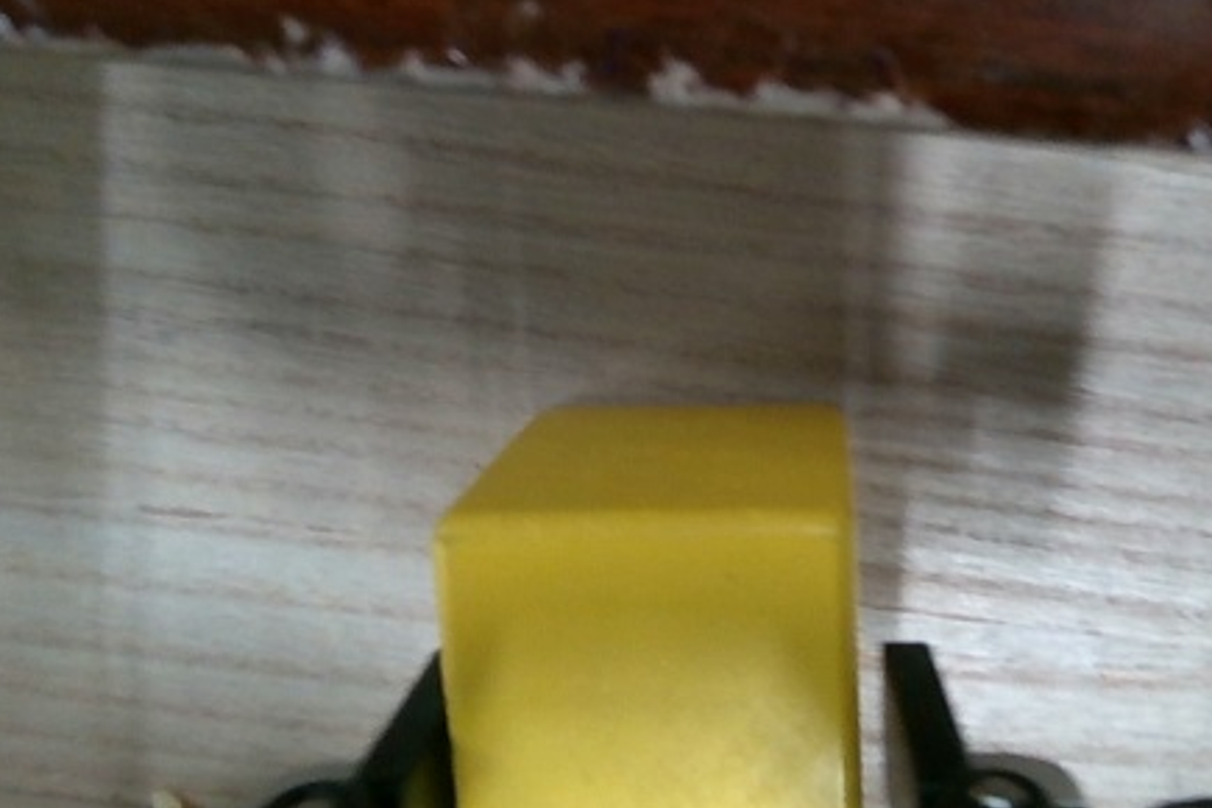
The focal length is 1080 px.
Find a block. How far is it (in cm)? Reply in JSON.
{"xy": [645, 572], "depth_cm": 12.6}
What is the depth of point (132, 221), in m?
0.172
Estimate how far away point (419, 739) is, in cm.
12.9
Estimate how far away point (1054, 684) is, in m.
0.175
